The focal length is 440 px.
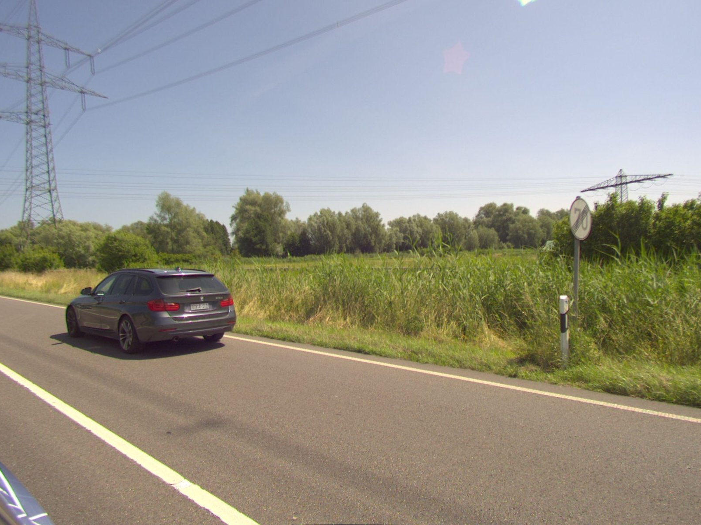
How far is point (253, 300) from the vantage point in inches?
266

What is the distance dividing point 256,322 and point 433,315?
13.6ft

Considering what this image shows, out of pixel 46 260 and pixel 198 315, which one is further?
pixel 46 260

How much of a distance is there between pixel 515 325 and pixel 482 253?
195cm

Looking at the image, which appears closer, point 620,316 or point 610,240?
point 620,316

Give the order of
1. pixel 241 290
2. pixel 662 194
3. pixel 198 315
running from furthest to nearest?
pixel 662 194 > pixel 241 290 > pixel 198 315

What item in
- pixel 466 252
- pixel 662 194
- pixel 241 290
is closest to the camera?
pixel 241 290

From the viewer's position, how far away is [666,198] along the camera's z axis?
13.4 meters

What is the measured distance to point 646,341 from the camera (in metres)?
7.17

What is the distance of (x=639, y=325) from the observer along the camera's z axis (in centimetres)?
733

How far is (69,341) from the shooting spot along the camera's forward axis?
8.86m

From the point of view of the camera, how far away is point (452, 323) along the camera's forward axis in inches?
361

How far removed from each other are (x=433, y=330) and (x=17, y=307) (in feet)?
55.8

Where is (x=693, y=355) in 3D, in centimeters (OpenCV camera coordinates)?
(495, 131, 633)

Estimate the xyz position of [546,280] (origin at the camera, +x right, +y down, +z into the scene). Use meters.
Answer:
(3.97, 0.35, 8.89)

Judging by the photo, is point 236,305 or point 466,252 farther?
point 466,252

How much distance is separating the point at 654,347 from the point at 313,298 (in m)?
7.48

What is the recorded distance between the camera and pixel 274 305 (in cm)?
712

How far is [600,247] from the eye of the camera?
14.1 meters

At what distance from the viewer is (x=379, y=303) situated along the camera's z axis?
10711 millimetres

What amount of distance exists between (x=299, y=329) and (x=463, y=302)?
3.71m

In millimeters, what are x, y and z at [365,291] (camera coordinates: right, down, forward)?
(386, 712, 11113)

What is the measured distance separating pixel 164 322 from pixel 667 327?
7870 mm
